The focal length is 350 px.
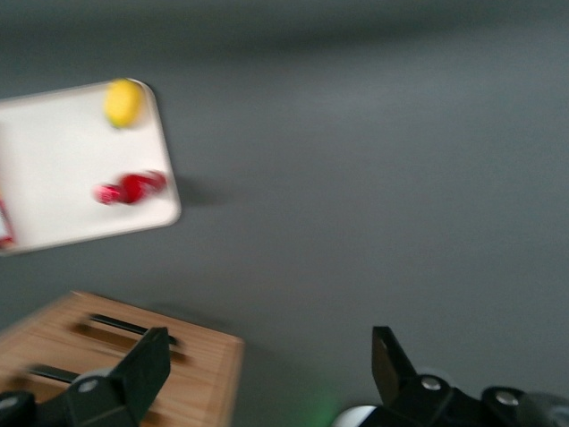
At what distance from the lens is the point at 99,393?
97mm

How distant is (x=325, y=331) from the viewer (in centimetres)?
68.0

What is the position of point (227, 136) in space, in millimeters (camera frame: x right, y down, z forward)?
(-102, -138, 621)

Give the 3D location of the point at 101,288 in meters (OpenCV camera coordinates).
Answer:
(-0.349, 0.144, 0.657)

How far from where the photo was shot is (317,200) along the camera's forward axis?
2.097 ft

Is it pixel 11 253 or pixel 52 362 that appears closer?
pixel 52 362

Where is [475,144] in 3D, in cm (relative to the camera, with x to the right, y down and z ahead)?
(35.0, -12.6, 62.4)

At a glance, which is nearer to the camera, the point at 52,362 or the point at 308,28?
the point at 52,362

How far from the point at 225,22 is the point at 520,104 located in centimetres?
54.6

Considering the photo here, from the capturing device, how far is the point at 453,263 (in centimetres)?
65.9

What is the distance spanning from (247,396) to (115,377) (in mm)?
671

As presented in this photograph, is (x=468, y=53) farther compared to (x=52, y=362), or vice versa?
(x=468, y=53)

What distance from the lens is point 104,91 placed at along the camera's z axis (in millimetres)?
611

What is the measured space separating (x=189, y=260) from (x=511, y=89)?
0.667 meters

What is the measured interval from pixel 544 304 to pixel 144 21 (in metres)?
0.919

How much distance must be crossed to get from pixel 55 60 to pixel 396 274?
72.5 cm

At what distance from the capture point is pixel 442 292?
2.189 feet

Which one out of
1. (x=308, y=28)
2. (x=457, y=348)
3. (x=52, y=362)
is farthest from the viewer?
(x=457, y=348)

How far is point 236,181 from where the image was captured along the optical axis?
633mm

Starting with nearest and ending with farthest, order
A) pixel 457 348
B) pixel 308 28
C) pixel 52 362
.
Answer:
pixel 52 362, pixel 308 28, pixel 457 348

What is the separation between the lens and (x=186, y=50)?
597 millimetres

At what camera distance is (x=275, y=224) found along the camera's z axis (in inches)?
25.41

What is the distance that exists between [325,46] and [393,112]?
0.544 ft
